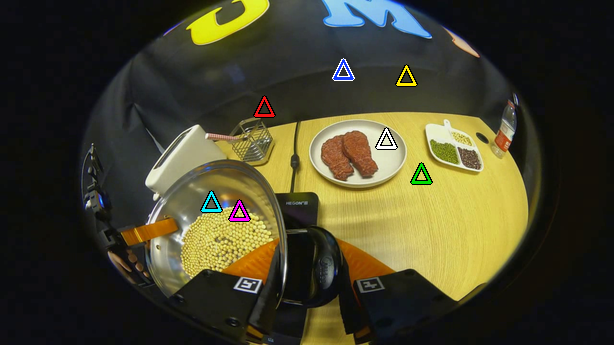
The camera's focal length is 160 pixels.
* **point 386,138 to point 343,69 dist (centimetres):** 26
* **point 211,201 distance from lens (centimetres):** 23
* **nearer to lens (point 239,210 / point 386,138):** point 239,210
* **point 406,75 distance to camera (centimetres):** 30
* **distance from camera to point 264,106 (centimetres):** 44
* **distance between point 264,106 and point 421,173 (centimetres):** 49
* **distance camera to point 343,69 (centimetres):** 33
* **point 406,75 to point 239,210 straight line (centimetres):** 58
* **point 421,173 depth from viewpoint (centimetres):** 25
